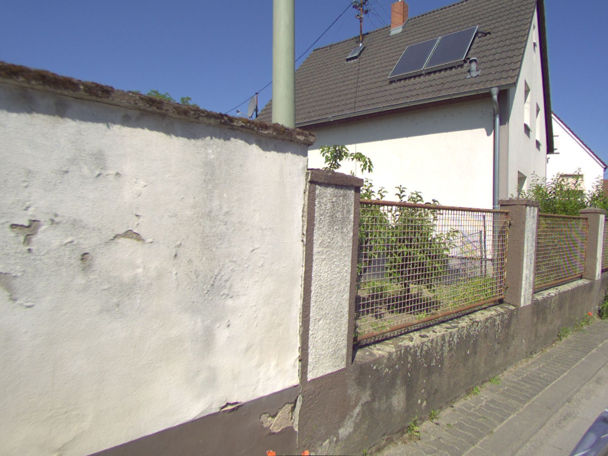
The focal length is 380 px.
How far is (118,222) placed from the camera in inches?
53.0

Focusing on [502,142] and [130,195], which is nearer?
[130,195]

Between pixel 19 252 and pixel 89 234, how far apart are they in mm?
209

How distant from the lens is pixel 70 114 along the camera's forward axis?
127 centimetres

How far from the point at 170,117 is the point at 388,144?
1001 cm

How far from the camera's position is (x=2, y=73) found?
3.83ft

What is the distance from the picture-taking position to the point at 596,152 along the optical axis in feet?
88.5

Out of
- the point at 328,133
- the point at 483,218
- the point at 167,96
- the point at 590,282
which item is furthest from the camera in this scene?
the point at 590,282

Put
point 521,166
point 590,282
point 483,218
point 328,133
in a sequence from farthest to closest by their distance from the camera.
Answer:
point 521,166 → point 590,282 → point 483,218 → point 328,133

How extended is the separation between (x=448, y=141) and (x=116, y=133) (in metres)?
9.71

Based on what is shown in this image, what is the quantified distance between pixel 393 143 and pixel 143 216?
1003 cm

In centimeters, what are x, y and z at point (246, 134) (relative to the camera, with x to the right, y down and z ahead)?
(-24, -37, 156)

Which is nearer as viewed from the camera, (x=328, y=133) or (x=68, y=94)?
(x=68, y=94)

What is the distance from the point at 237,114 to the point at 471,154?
9148 mm

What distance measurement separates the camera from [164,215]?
144 cm

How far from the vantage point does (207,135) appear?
1.50m

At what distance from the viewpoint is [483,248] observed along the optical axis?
352cm

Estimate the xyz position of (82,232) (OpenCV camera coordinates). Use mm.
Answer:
(-756, 16, 1314)

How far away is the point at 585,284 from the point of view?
17.7 feet

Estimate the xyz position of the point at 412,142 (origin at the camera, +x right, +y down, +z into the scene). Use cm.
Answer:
(302, -228, 1037)

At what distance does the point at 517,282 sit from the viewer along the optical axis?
7848 mm

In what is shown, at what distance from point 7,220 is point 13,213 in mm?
25

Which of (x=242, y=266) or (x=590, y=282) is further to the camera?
(x=242, y=266)
